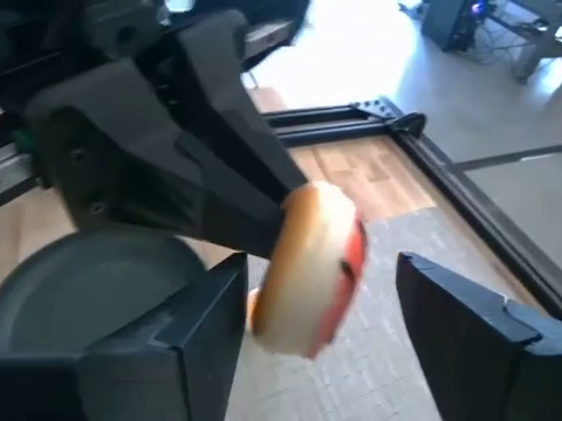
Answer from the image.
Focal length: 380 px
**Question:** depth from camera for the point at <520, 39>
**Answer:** roughly 131.5 inches

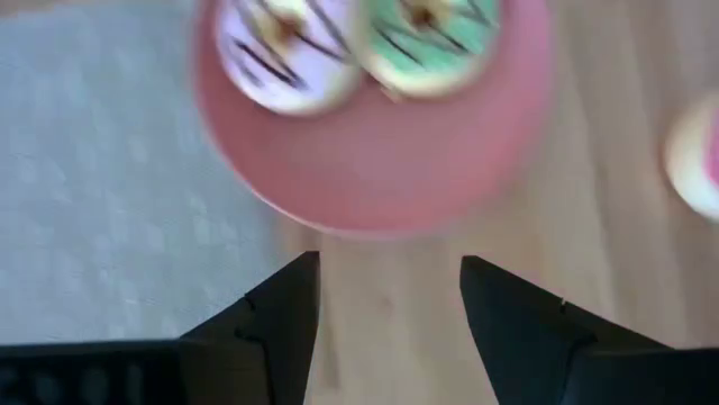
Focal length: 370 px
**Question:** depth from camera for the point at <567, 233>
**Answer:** roughly 10.1 inches

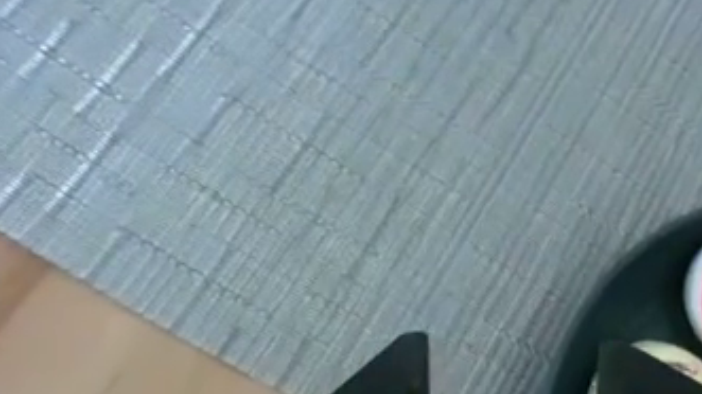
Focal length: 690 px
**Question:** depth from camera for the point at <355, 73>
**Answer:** roughly 10.5 inches

